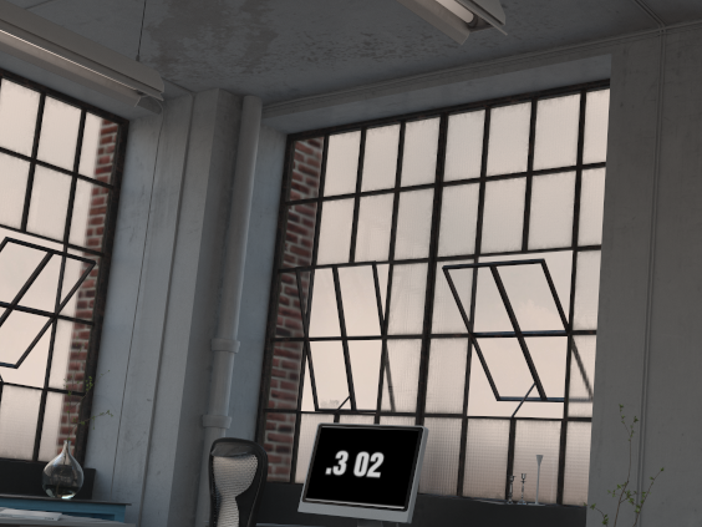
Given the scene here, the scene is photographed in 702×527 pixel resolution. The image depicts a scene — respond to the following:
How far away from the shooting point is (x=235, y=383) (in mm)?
6834

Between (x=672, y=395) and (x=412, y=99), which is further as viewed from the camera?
(x=412, y=99)

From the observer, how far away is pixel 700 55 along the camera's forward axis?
5238 mm

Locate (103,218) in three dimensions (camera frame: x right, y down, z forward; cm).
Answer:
(-159, -29, 721)

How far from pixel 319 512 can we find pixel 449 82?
246 cm

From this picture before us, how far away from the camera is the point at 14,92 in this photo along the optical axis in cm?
676

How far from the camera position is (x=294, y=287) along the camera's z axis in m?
7.04

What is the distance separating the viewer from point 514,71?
5.91m

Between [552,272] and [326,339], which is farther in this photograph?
[552,272]

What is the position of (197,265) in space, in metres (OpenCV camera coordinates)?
(-0.92, 0.02, 6.66)

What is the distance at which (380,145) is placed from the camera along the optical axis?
22.4 ft

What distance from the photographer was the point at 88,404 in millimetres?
6979

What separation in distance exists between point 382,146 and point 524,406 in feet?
97.0

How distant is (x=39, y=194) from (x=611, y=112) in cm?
349

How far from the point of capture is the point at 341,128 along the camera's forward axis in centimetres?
704

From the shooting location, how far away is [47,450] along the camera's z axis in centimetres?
676

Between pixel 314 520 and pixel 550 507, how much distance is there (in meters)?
1.55

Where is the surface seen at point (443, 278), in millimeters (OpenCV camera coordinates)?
(533, 86, 6313)

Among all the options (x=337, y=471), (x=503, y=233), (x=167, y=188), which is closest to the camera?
(x=337, y=471)

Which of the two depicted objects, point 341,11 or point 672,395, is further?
point 341,11

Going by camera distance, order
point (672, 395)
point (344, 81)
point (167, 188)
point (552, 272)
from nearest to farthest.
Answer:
point (672, 395), point (344, 81), point (167, 188), point (552, 272)

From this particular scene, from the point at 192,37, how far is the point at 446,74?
55.7 inches

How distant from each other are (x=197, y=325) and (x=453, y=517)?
1.96 metres
